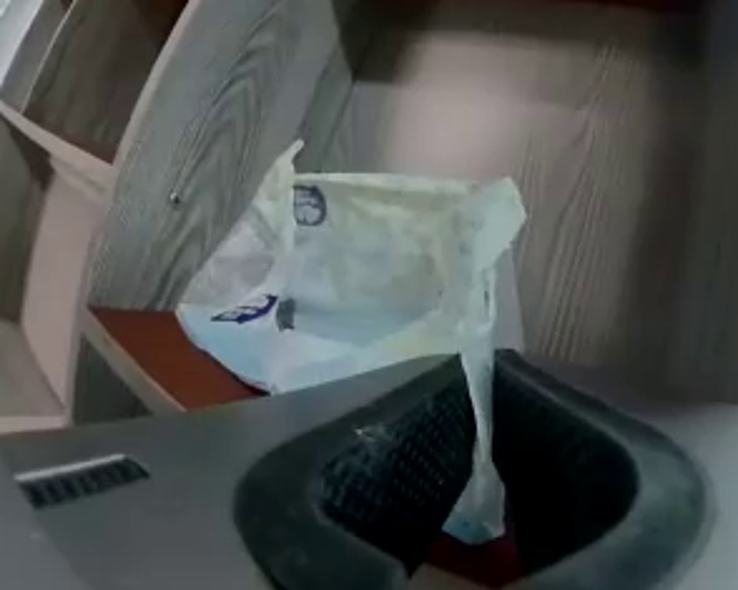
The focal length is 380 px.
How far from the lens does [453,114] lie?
0.238 m

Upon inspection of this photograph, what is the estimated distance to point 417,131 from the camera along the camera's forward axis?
25.1 cm

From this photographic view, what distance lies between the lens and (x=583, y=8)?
0.596 feet

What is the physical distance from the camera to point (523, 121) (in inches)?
8.46

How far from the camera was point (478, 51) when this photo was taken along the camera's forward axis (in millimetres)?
223

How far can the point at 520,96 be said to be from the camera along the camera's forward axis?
0.213m

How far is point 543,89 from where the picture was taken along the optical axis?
0.205 metres

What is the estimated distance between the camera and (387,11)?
256 millimetres

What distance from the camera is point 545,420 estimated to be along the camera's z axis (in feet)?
0.284
